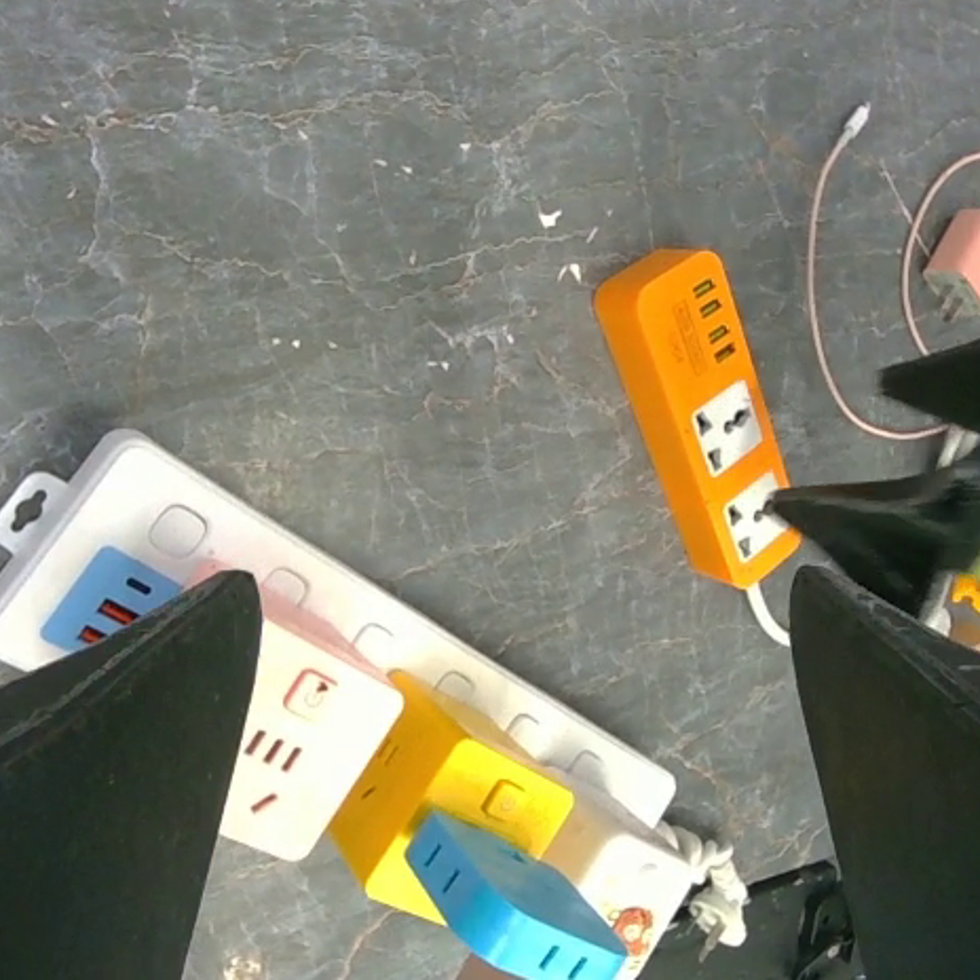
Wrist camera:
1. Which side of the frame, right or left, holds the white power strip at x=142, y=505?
Left.
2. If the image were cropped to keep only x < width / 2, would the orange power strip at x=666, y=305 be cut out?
Yes.
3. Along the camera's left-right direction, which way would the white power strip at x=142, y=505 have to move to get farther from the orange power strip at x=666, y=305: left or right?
Left.
